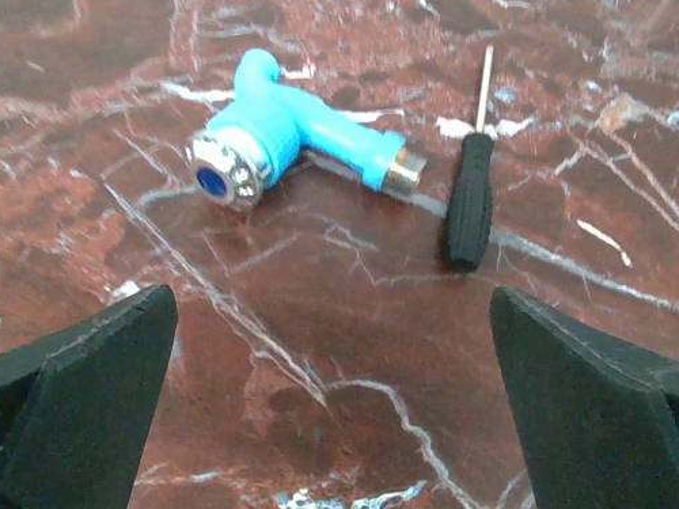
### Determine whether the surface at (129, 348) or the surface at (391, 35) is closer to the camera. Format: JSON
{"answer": "surface at (129, 348)"}

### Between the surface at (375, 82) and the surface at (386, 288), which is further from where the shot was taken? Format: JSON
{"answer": "surface at (375, 82)"}

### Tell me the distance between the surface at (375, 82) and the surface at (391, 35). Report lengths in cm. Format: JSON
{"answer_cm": 3.9}

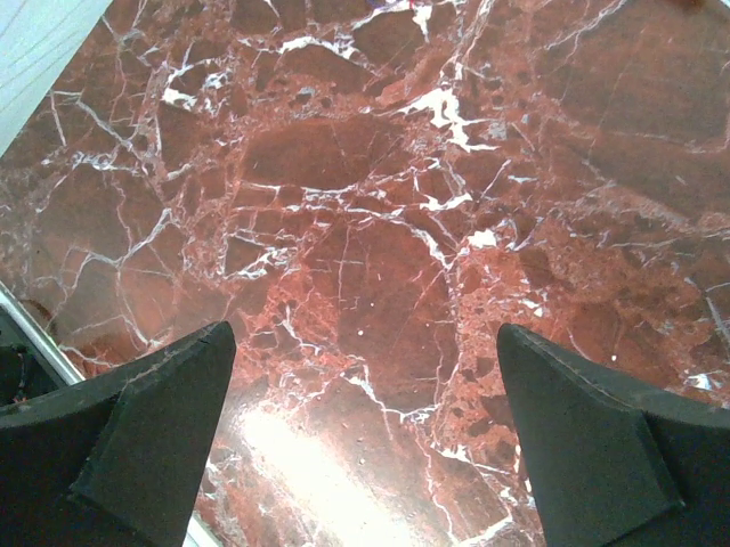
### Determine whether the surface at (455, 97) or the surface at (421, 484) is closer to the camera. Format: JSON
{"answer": "surface at (421, 484)"}

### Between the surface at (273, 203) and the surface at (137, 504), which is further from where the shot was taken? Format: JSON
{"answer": "surface at (273, 203)"}

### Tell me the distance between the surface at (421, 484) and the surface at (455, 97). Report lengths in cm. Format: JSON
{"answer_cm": 31.4}

